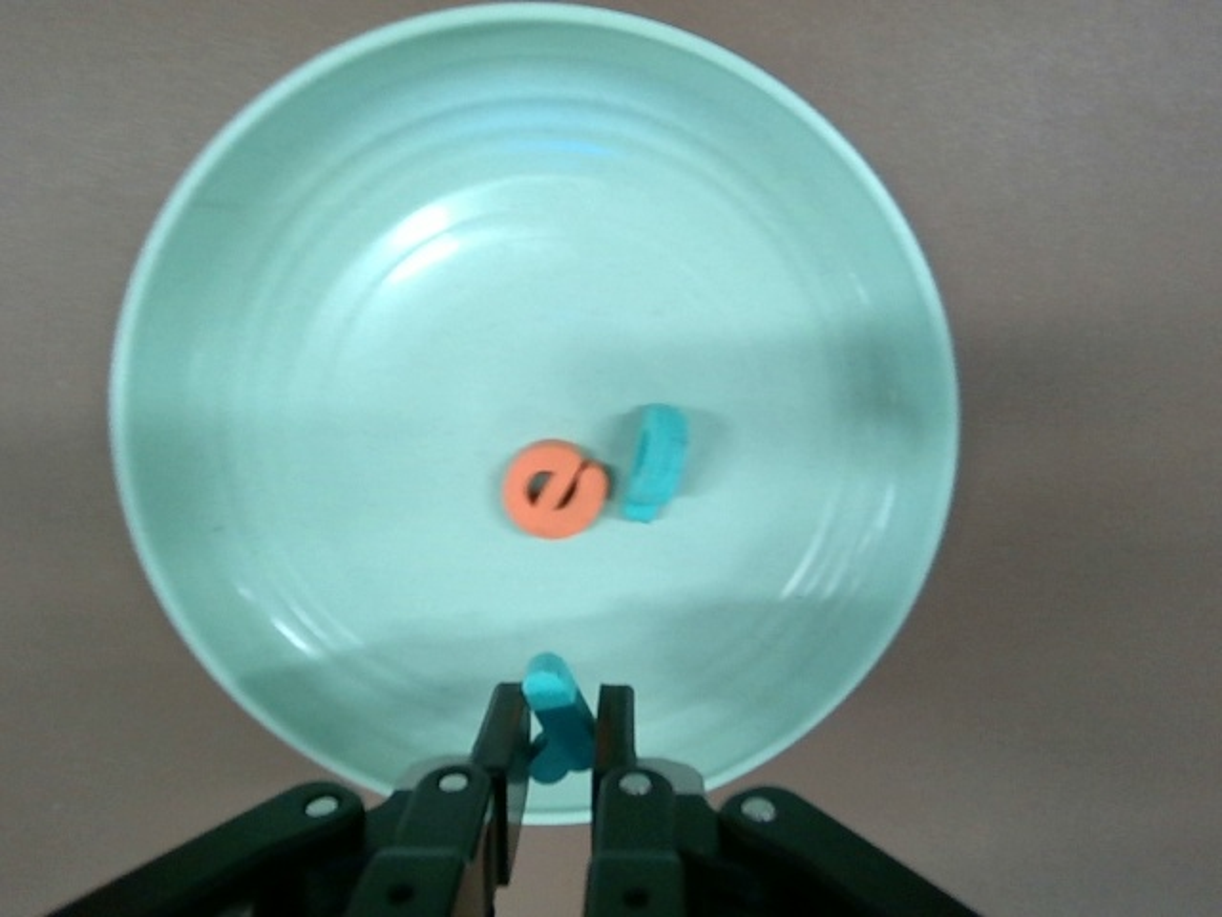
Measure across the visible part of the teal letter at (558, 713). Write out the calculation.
Real size ≈ 2.5 cm
Edge pixels: (553, 654), (565, 776)
Apparent size = √((565 − 553)² + (776 − 654)²) = 123 px
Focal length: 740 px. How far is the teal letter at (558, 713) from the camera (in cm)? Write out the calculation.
Distance = focal length × real size ÷ apparent size = 740 × 2.5 ÷ 123 = 15.0 cm
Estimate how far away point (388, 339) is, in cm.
18.7
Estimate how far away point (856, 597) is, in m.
0.196
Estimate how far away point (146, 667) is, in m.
0.211
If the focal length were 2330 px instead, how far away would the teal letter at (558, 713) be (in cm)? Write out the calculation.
Distance = focal length × real size ÷ apparent size = 2330 × 2.5 ÷ 123 = 47.4 cm
